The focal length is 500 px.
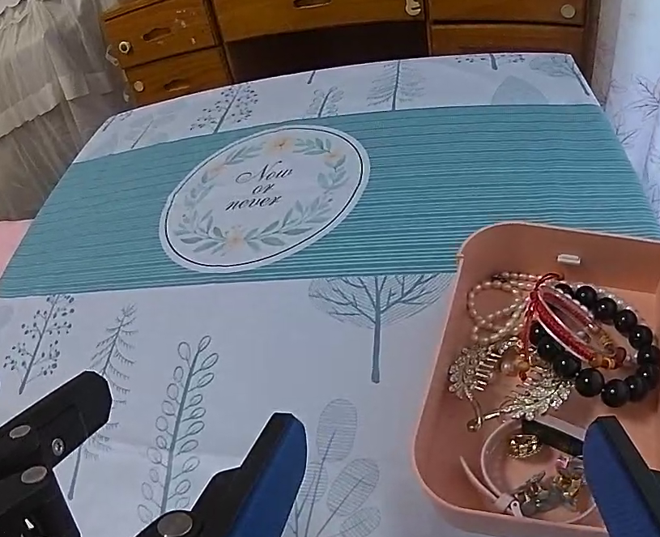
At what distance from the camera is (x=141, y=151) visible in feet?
1.927

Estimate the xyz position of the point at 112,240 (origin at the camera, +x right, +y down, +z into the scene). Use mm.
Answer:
(-224, -31, 471)

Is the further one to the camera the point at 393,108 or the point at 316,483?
the point at 393,108

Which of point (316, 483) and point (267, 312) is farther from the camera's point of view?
point (267, 312)

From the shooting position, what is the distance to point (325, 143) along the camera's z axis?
486 mm

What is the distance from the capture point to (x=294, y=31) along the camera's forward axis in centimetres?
106.4

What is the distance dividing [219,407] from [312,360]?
0.069 meters

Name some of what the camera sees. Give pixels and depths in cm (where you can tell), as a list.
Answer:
- pink tray [531,247]: 29.5 cm
- black bead bracelet [626,362]

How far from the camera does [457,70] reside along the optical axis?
546 millimetres

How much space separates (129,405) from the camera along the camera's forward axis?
329mm

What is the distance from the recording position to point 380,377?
29.5 cm

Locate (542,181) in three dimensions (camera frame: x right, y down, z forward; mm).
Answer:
(173, -74, 381)

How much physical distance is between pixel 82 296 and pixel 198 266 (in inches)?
5.05

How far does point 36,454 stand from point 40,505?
0.092ft

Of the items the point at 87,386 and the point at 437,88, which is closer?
the point at 87,386

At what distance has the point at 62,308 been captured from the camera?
0.423 metres

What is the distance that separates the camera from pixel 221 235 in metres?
0.427

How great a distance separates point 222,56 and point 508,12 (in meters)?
0.684
